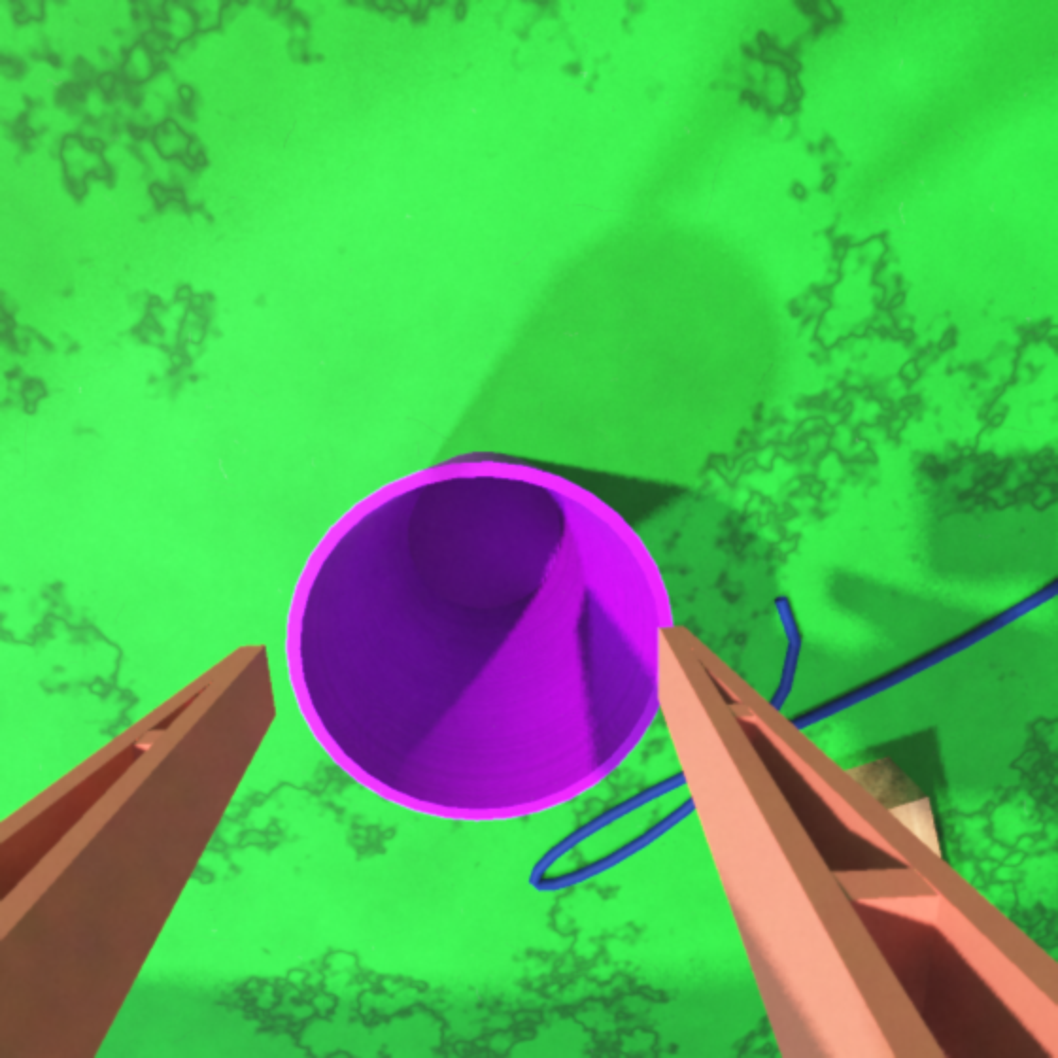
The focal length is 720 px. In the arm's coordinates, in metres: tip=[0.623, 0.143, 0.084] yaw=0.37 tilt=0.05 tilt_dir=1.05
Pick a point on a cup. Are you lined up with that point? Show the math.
Cup: pixel (478, 639)
Going straight down, the gripper lands at: (477, 488)
Offset right in the picture: about -0.003 m
Offset up in the picture: about -0.048 m
Picture right, in the arm's axes = (cos(yaw), sin(yaw)) = (cos(0.37), sin(0.37)) = (0.932, 0.362)
Picture up, in the arm's axes = (-sin(yaw), cos(yaw)) = (-0.362, 0.932)
Move = offset right * picture right + offset up * picture up = -0.003 * (0.932, 0.362) + (-0.048) * (-0.362, 0.932) = (0.015, -0.046) m
Goal = tip + move = (0.623, 0.143) + (0.015, -0.046) = (0.638, 0.097) m
Length of the move = sqrt(0.015^2 + (-0.046)^2) = 0.048 m
Lined up (within 0.02 m)? 0.048 >= 0.02, so no
